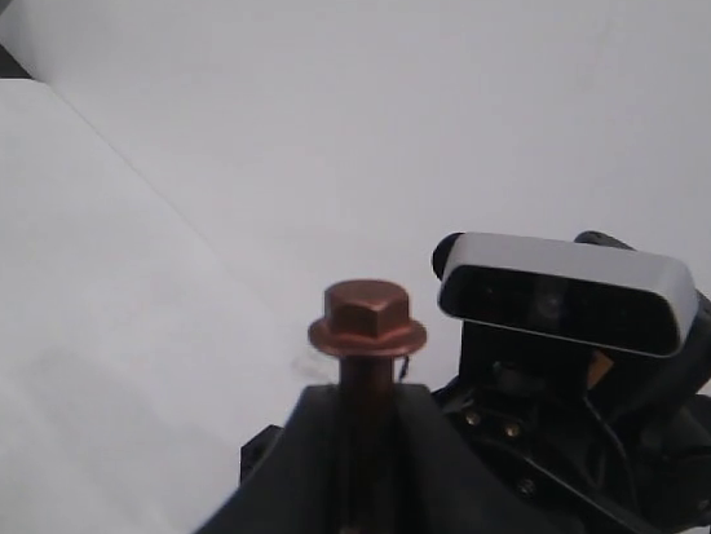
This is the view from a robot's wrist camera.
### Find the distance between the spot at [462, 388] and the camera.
approximately 240 mm

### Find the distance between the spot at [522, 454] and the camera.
approximately 214 mm

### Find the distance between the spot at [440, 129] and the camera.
approximately 617 mm

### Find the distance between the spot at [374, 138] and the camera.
approximately 633 mm

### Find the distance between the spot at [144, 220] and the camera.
approximately 656 mm

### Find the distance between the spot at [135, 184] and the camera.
approximately 695 mm

